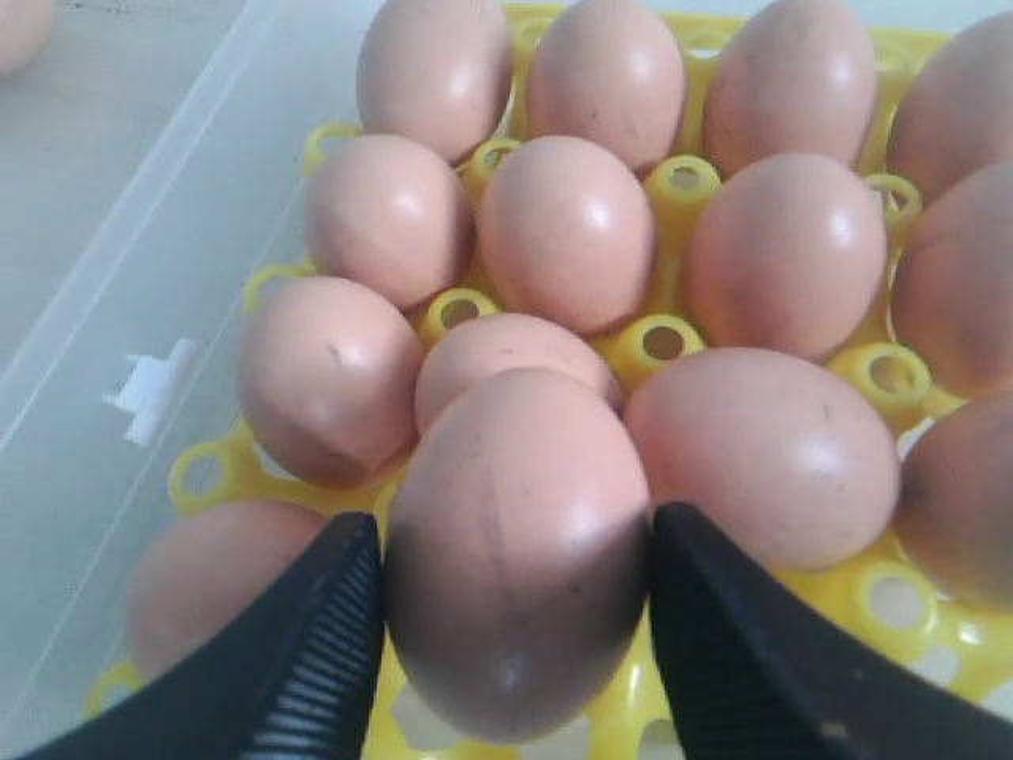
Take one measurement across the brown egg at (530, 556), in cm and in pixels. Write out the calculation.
Actual size: about 3.8 cm
Edge pixels: (385, 549), (644, 562)
Apparent size = sqrt((644 - 385)^2 + (562 - 549)^2) = 259 px
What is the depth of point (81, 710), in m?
0.196
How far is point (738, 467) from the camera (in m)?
0.143
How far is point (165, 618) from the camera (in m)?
0.146
